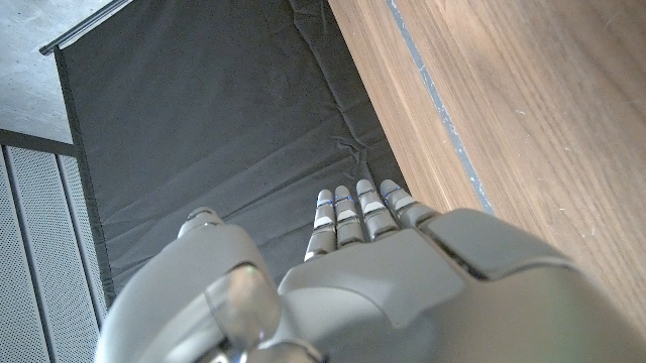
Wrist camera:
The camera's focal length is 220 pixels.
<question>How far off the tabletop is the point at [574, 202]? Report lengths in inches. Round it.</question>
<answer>0 in</answer>
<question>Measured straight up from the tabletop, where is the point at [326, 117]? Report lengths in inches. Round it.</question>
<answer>5 in</answer>
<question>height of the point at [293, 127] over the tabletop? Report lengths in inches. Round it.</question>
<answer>8 in</answer>
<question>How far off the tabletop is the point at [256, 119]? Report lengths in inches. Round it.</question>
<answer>12 in</answer>
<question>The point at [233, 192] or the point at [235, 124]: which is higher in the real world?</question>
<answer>the point at [233, 192]</answer>
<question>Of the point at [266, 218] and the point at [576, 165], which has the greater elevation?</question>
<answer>the point at [266, 218]</answer>
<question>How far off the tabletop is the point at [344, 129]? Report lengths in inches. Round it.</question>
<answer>4 in</answer>
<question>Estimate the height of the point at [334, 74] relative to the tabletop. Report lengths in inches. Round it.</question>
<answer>2 in</answer>
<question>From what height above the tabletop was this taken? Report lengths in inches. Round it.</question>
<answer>7 in</answer>
